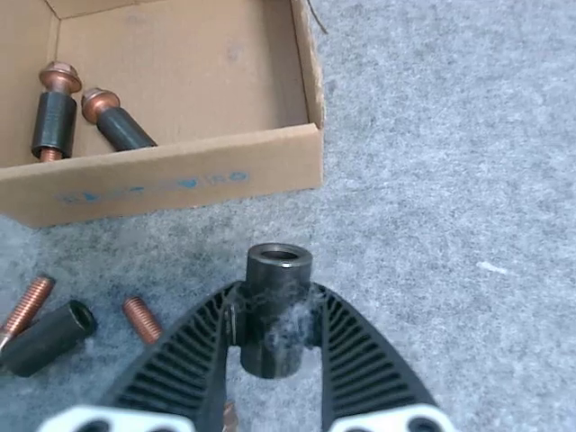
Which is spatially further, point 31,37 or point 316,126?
point 31,37

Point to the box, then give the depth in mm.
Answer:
(181,175), 175 mm

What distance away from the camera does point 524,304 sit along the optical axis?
0.178m

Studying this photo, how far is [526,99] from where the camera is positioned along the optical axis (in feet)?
0.705

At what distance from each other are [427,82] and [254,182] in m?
0.113

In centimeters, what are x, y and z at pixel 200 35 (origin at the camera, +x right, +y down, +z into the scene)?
(-6.0, -10.9, 24.6)

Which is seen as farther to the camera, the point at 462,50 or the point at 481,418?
the point at 462,50

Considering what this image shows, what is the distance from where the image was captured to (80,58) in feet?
0.809

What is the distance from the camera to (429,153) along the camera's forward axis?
208 mm

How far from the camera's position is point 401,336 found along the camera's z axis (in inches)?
6.97

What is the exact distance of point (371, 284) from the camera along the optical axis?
7.32 inches

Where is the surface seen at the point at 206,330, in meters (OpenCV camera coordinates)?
(-0.023, 0.028, 0.100)

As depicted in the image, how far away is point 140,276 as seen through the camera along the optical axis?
7.73 inches

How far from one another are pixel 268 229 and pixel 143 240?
0.063 m

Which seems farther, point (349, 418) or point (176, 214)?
point (176, 214)

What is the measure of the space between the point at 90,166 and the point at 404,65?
170 millimetres

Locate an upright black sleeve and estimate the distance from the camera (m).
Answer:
(276, 346), 0.108 m

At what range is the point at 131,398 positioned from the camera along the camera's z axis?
0.078m

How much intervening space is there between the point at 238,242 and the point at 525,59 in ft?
0.608
